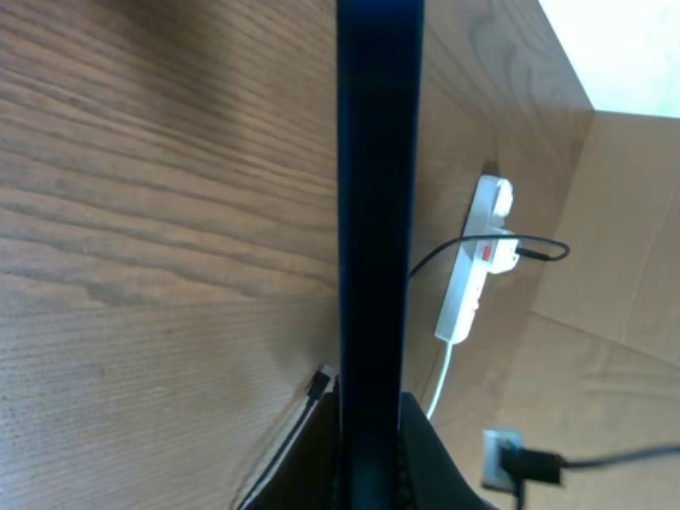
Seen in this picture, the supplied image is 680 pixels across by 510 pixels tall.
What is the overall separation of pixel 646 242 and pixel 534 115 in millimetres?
369

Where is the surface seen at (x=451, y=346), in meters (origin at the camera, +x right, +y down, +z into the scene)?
(0.144, 0.118, 0.586)

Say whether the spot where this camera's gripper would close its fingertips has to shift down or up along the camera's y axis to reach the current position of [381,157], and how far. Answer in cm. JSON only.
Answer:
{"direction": "up", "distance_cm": 4.5}

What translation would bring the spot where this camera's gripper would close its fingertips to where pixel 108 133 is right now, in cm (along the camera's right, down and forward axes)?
(-11.0, -8.8, 11.9)

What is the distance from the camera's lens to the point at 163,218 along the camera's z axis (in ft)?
0.808

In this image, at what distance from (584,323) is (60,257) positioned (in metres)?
0.880

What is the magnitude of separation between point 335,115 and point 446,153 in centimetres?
17.9

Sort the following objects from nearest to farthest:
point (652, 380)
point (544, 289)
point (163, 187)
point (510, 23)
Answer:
point (163, 187)
point (510, 23)
point (652, 380)
point (544, 289)

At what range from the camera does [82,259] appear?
0.726ft

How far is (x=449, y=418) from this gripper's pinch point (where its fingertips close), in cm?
68.4

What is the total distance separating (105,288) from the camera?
0.766 feet

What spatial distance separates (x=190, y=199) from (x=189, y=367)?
0.105 metres

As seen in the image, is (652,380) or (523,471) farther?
(652,380)

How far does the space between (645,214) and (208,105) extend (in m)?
0.827

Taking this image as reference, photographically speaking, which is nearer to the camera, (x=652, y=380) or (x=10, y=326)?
(x=10, y=326)

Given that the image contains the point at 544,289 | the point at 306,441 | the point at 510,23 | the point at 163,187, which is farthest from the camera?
the point at 544,289

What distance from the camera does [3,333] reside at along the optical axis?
0.206 m

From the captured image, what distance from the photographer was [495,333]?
76.8 centimetres

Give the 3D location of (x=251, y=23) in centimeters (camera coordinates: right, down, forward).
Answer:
(-4.8, -12.5, 25.2)

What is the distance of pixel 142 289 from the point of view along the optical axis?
0.816ft

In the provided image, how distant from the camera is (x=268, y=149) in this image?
0.285 metres

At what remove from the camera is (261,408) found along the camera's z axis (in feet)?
1.157

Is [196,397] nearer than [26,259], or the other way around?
[26,259]

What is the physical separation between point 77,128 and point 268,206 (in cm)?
12.0

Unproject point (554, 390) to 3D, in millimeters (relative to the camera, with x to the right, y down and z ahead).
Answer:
(424, 267, 877)

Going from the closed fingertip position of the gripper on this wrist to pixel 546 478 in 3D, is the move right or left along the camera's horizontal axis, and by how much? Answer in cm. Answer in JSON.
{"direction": "right", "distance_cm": 12.1}

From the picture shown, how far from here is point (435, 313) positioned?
55.2 cm
